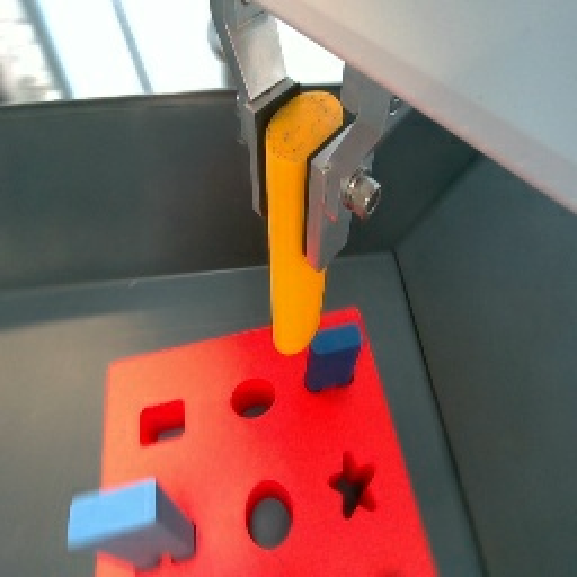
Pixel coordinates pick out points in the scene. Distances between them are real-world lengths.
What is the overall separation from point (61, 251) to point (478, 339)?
0.428m

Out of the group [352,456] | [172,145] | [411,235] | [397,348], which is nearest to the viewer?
[352,456]

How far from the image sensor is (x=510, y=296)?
0.313 m

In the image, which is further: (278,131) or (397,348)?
(397,348)

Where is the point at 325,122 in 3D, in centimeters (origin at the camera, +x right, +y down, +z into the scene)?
(1.7, -4.7, 13.3)

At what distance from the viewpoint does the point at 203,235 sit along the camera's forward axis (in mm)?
388

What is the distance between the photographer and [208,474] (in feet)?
0.877

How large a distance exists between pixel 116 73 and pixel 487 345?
407 millimetres

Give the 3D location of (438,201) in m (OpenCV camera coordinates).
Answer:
(0.176, -0.073, 0.394)

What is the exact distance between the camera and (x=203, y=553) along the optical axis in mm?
244

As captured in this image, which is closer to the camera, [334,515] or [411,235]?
[334,515]

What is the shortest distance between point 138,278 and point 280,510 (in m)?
0.246

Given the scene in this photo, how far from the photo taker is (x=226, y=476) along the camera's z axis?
0.877 ft

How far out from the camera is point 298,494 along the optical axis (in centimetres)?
26.3

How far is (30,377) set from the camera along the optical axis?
0.349 m

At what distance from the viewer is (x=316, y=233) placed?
136 millimetres

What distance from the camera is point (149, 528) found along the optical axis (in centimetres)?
16.7

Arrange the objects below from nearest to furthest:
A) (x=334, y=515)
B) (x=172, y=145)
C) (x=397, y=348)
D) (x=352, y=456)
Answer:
(x=334, y=515) < (x=352, y=456) < (x=172, y=145) < (x=397, y=348)

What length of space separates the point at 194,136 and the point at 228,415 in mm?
198

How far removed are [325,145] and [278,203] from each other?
0.081ft

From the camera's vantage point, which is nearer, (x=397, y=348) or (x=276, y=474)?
(x=276, y=474)

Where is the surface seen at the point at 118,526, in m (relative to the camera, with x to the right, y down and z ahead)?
(-0.076, 0.083, 0.161)

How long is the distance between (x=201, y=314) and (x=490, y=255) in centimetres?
29.6
